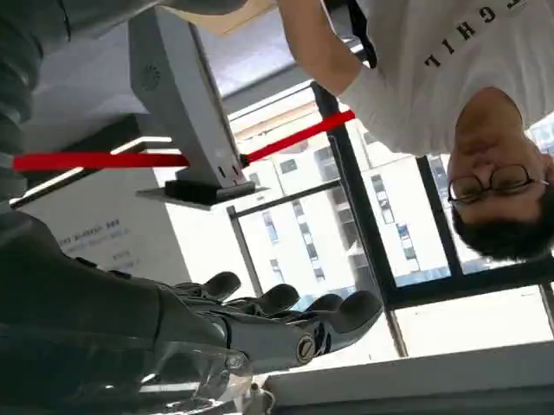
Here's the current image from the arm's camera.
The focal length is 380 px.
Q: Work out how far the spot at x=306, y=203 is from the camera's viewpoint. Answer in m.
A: Around 4.082 m.
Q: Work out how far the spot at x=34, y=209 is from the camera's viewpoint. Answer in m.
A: Around 3.912 m.
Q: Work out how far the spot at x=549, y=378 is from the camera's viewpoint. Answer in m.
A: Around 2.727 m.
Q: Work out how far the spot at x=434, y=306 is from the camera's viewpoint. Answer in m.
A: Around 3.697 m.
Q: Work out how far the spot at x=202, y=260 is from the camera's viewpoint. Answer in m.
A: Around 3.560 m.
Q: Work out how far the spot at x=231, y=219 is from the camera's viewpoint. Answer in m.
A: Around 4.416 m.
